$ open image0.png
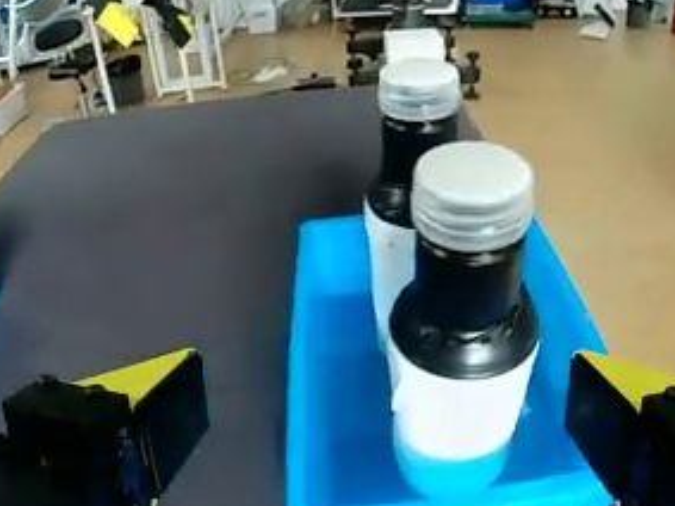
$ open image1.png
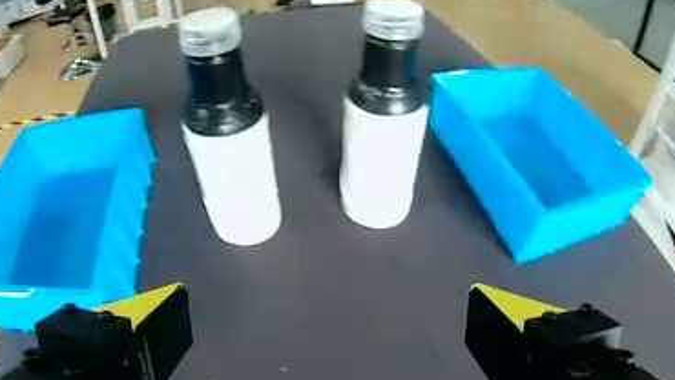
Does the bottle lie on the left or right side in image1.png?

Left

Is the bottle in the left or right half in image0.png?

Right

